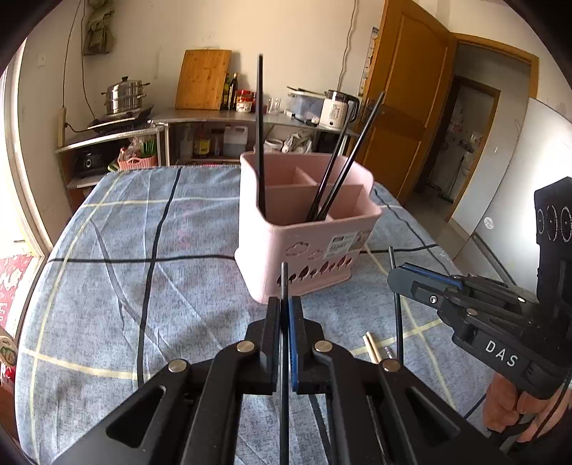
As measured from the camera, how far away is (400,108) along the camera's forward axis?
1.153 meters

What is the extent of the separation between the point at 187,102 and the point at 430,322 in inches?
61.62

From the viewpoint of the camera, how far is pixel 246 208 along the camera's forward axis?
22.1 centimetres

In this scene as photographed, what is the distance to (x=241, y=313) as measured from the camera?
226 mm

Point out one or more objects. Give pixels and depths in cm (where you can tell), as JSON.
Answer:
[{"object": "blue checked cloth", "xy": [143, 286], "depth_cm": 22.2}, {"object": "black chopstick", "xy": [284, 283]}, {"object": "pink basket", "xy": [304, 229], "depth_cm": 19.0}]

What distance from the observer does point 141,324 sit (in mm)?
188

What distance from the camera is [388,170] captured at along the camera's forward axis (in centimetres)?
151.4

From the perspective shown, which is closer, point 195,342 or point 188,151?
point 195,342

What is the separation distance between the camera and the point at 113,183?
0.377 meters

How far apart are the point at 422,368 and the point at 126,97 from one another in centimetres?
149.6

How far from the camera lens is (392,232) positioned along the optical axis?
406 mm

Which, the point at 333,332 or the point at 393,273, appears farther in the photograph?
the point at 333,332

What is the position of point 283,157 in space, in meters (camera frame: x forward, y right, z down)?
(0.235, 0.001, -0.100)

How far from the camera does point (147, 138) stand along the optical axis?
906mm

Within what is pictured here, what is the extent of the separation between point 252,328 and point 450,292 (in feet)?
0.371

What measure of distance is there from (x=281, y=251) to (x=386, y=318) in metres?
0.171

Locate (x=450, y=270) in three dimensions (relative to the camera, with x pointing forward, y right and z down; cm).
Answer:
(34.5, 33.8, 4.9)

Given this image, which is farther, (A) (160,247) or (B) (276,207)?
(A) (160,247)
